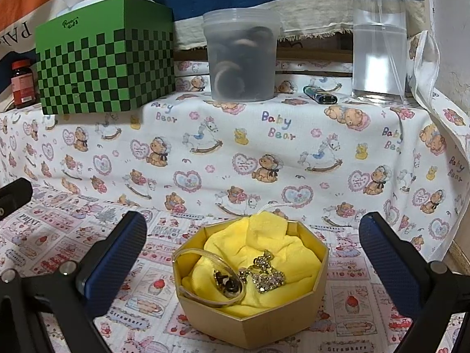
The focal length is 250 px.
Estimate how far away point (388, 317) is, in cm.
15.1
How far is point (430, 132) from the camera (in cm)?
23.2
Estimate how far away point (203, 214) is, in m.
0.310
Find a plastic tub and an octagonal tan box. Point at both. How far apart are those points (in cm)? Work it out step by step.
Plastic tub: pixel (240, 38), depth ≈ 25.4 cm
Octagonal tan box: pixel (270, 326), depth ≈ 12.9 cm
Difference across the image ≈ 23.0 cm
Depth difference = 25.4 - 12.9 = 12.5 cm
Distance = √(difference across the image² + depth difference²) = √(23.0² + 12.5²) = 26.2 cm
